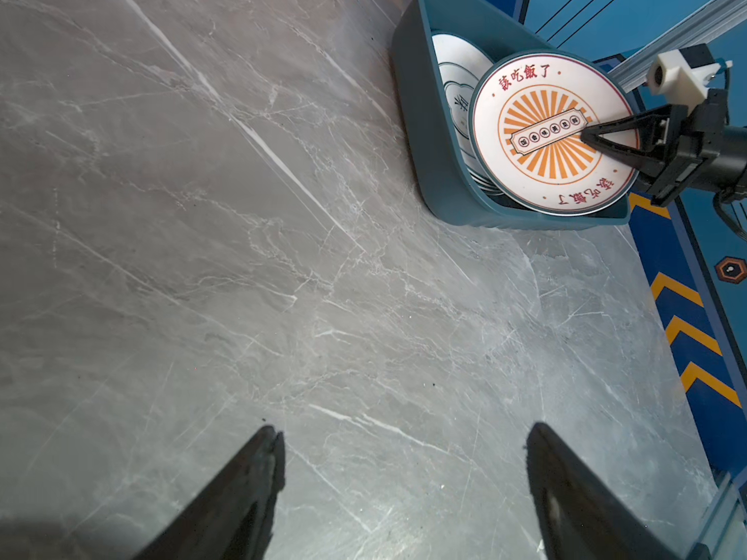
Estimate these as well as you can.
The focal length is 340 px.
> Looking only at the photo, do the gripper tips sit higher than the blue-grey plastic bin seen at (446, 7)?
No.
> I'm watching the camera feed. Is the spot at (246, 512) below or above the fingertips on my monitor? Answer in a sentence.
In the photo, the spot at (246, 512) is below the fingertips.
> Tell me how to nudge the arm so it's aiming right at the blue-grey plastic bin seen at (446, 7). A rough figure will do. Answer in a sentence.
Move the gripper 50 mm to the right and 141 mm up.
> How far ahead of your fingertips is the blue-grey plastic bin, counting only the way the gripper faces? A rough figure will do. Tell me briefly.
Roughly 384 mm.
